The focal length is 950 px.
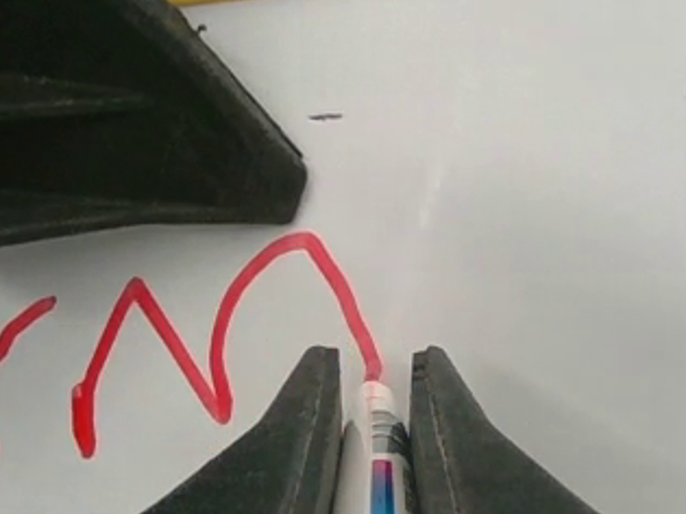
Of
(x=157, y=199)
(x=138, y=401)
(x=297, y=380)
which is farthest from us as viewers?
(x=138, y=401)

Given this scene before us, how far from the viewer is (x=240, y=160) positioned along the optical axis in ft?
0.51

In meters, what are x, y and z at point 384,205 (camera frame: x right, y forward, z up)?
(0.007, 0.166, 0.009)

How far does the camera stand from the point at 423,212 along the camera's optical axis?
0.17m

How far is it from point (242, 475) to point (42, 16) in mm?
74

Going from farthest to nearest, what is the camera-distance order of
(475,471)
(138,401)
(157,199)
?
(138,401), (157,199), (475,471)

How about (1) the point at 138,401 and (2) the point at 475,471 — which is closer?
(2) the point at 475,471

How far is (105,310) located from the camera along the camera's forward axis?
0.17 metres

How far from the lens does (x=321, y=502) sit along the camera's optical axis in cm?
9.6

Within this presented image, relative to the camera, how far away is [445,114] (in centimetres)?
16.0

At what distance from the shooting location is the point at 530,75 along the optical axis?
0.16 m

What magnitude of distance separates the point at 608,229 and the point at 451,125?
0.03 meters

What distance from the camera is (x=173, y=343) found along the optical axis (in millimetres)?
176

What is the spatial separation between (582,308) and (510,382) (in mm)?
19

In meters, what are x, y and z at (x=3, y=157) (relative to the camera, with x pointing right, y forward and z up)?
(-0.051, 0.146, 0.015)

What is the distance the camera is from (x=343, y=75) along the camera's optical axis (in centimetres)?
16.1

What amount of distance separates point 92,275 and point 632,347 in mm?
98

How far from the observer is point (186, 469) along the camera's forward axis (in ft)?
0.60

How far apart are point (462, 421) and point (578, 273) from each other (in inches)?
2.44

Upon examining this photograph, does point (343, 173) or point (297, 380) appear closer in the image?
point (297, 380)

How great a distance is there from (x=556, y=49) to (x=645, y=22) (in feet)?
0.05

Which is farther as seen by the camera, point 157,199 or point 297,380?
point 157,199

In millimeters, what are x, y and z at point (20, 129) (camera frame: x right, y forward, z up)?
(-48, 143, 19)
